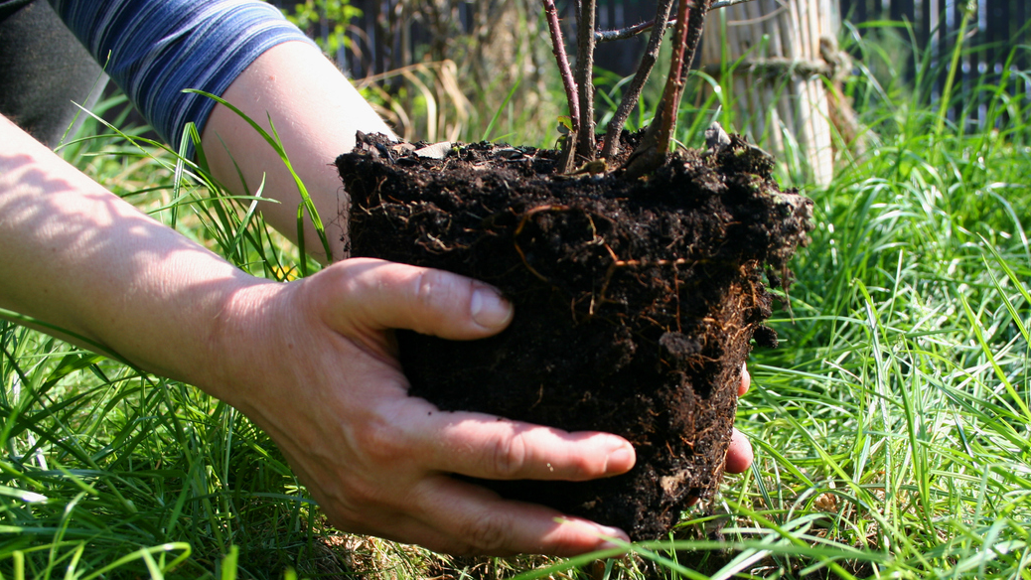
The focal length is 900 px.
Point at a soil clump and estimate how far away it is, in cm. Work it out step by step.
Location: (591, 298)
Edges: (337, 160), (737, 380)
Span in the image = √((737 − 337)² + (380 − 160)²) = 457 px
Real span ≈ 17.5 cm
Depth = focal length × real span / span in the image = 900 × 17.5 / 457 = 34.5 cm
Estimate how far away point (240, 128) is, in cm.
48.7
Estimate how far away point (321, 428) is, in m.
0.341
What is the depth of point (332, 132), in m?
0.476
